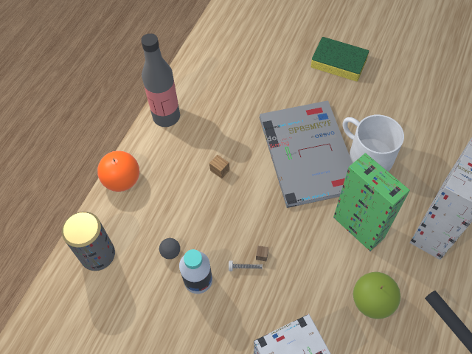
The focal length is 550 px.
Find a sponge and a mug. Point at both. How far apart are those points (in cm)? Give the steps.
Sponge: pixel (339, 58), depth ≈ 121.4 cm
Mug: pixel (375, 139), depth ≈ 113.7 cm
Difference in the image plane ≈ 19.3 cm
Depth difference = 121.4 - 113.7 = 7.7 cm
Distance = √(difference in the image plane² + depth difference²) = √(19.3² + 7.7²) = 20.8 cm
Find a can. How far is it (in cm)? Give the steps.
Pixel: (88, 240)
Edge pixels: (73, 252), (104, 230)
Span in the image = √((104 - 73)² + (252 - 230)²) = 38 px
True span ≈ 6.4 cm
Distance = focal length · true span / span in the image = 550 · 6.4 / 38 = 92.6 cm
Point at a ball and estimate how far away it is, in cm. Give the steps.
Pixel: (169, 248)
Edge pixels: (159, 248), (180, 248)
Span in the image = 180 - 159 = 21 px
True span ≈ 3.7 cm
Distance = focal length · true span / span in the image = 550 · 3.7 / 21 = 96.9 cm
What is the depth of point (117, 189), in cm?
105.5
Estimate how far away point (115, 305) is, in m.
0.980
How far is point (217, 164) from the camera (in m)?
1.085
